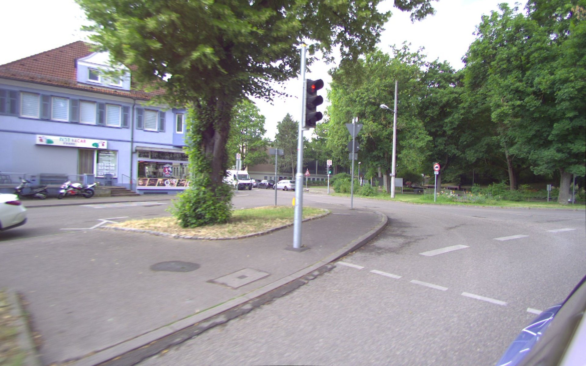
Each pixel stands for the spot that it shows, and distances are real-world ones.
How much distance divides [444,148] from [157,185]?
2883 cm

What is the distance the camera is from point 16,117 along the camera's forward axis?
19759 millimetres

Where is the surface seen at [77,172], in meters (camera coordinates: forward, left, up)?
(21.72, 15.19, 0.48)

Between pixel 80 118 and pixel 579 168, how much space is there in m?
35.2

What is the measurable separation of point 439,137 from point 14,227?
3503 centimetres

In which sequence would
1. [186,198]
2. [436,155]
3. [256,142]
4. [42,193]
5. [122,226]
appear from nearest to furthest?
[186,198] < [122,226] < [42,193] < [436,155] < [256,142]

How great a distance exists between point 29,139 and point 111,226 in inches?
662

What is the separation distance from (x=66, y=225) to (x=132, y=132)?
15.6 metres

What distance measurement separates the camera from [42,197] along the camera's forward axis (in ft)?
56.3

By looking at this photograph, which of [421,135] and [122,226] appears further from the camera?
[421,135]

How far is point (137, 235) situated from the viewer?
24.0ft

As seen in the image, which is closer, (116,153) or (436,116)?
(116,153)

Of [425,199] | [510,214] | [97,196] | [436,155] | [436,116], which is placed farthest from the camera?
[436,116]

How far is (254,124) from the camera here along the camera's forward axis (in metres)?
61.4

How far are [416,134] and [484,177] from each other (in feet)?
114

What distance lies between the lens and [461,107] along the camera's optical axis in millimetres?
29721

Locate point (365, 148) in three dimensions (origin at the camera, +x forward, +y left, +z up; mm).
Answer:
(31920, -8032, 3119)

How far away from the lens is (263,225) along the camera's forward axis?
7.90m

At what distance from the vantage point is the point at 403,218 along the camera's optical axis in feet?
38.6

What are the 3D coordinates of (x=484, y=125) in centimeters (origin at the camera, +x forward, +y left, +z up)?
(3381, -2178, 576)

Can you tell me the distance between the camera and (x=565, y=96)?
18807mm

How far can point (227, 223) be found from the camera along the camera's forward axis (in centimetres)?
815
